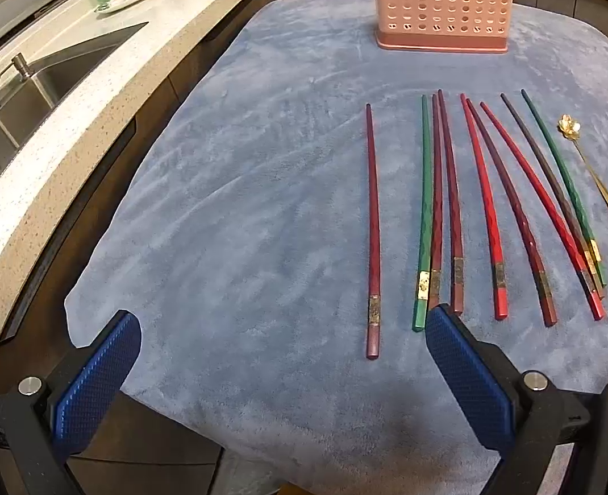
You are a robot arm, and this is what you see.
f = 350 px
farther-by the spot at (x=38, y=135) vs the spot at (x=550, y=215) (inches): 3.1
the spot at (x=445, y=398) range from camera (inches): 7.2
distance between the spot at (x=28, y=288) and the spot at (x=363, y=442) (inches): 11.9
